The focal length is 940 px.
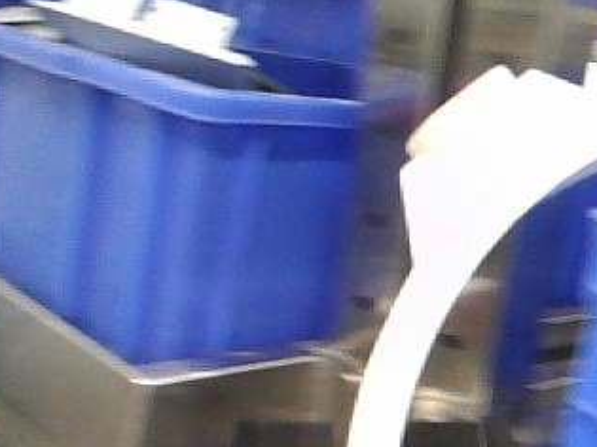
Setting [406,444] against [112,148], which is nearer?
[406,444]

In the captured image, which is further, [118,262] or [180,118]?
[118,262]

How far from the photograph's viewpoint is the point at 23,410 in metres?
0.57

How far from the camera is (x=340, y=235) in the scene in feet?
1.86

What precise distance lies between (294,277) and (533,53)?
0.619 feet

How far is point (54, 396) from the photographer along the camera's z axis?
1.787 ft

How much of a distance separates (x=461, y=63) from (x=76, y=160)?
8.90 inches

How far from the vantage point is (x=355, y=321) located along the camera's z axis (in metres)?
0.55

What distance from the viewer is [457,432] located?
10.8 centimetres

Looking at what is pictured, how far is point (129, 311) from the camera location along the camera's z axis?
1.704ft

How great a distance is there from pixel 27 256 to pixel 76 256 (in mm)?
64

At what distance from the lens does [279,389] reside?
21.52 inches

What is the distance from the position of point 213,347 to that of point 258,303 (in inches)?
1.41

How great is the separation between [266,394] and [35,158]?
0.666 ft

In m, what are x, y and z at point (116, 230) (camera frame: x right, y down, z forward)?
(-0.100, 0.004, 0.528)

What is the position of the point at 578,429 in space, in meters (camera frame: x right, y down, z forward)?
(0.116, 0.086, 0.383)

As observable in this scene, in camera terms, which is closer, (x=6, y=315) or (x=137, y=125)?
(x=137, y=125)

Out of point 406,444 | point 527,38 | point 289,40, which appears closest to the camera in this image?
point 406,444

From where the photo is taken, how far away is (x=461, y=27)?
0.49 meters

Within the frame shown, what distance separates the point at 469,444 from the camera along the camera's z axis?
106 mm

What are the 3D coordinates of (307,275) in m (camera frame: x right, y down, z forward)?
(0.006, 0.031, 0.556)

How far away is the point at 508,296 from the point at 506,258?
2.1 centimetres

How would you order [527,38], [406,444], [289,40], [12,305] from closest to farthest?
[406,444] < [527,38] < [12,305] < [289,40]
